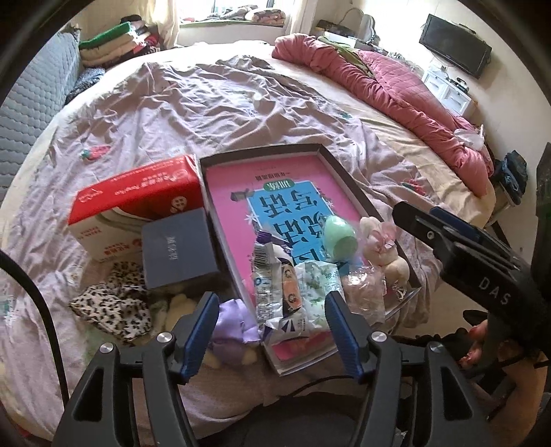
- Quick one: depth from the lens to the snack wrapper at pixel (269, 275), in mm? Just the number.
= 195
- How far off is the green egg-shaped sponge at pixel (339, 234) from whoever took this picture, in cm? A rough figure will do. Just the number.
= 25
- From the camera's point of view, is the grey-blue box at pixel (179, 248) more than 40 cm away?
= no
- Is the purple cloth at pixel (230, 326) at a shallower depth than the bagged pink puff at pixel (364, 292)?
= yes
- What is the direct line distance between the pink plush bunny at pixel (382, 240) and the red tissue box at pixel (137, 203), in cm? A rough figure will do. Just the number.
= 29
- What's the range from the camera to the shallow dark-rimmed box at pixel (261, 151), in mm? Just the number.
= 328
